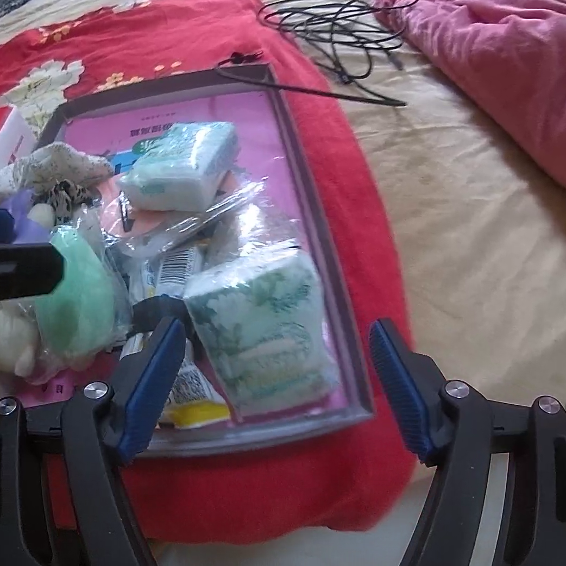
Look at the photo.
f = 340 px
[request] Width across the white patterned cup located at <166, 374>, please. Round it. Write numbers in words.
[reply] Not in the image.
[request] Width across the tissue pack located at <265, 325>, please. No need to be exact. Write numbers in words.
[reply] Fifty-four millimetres.
